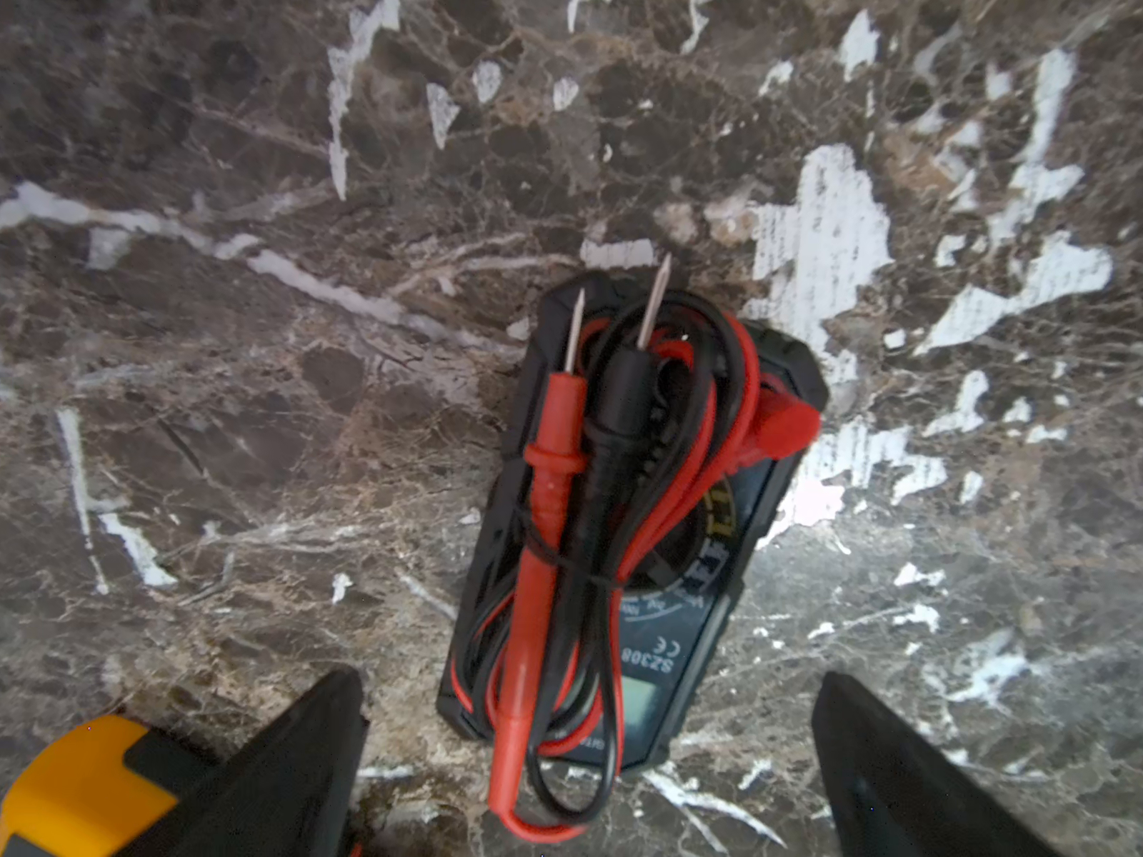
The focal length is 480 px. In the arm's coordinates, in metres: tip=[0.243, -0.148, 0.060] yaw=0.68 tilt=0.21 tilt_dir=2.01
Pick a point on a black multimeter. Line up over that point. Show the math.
Black multimeter: pixel (685, 584)
Going straight down, the gripper lands at: (585, 675)
Gap right in the image ~ 0.025 m
Gap up in the image ~ 0.010 m
Image right, in the arm's axes = (cos(yaw), sin(yaw)) = (cos(0.68), sin(0.68)) = (0.778, 0.629)
Image up, in the arm's axes = (-sin(yaw), cos(yaw)) = (-0.629, 0.778)
Move = gap right * image right + gap up * image up = 0.025 * (0.778, 0.629) + 0.010 * (-0.629, 0.778) = (0.013, 0.024) m
Goal = tip + move = (0.243, -0.148) + (0.013, 0.024) = (0.256, -0.124) m
Distance to move = sqrt(0.013**2 + 0.024**2) = 0.027 m
Lined up to begin with (within 0.02 m)? 0.027 >= 0.02, so no
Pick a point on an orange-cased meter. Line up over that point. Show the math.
Orange-cased meter: pixel (109, 778)
Going straight down, the gripper lands at: (585, 675)
Gap right in the image ~ -0.142 m
Gap up in the image ~ -0.058 m
Image right, in the arm's axes = (cos(yaw), sin(yaw)) = (cos(0.68), sin(0.68)) = (0.778, 0.629)
Image up, in the arm's axes = (-sin(yaw), cos(yaw)) = (-0.629, 0.778)
Move = gap right * image right + gap up * image up = -0.142 * (0.778, 0.629) + (-0.058) * (-0.629, 0.778) = (-0.074, -0.134) m
Goal = tip + move = (0.243, -0.148) + (-0.074, -0.134) = (0.169, -0.282) m
Distance to move = sqrt((-0.074)**2 + (-0.134)**2) = 0.153 m
Lined up to begin with (within 0.02 m)? 0.153 >= 0.02, so no
